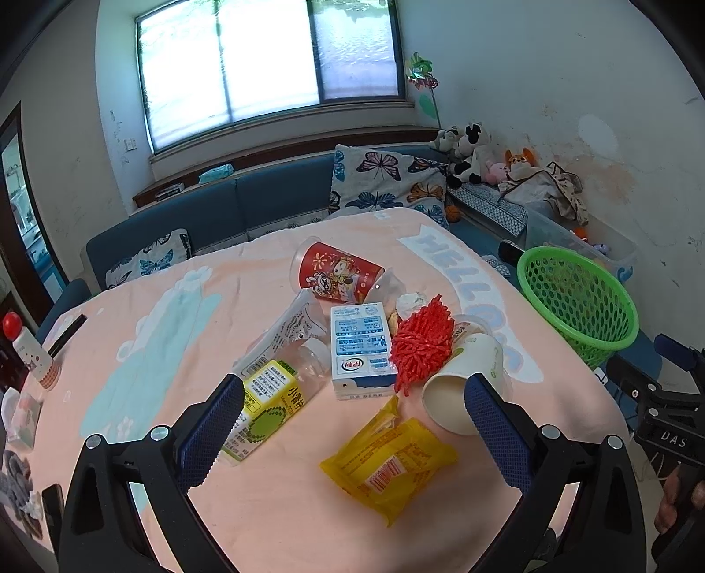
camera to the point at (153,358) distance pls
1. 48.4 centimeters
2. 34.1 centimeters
2

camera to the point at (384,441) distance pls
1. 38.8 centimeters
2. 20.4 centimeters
2

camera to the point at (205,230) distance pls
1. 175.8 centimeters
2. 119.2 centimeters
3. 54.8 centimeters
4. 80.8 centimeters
2

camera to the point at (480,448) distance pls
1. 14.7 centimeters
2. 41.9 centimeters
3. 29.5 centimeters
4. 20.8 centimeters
4

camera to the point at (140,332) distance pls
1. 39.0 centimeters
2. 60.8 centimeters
1

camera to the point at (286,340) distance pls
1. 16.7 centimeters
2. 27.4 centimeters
2

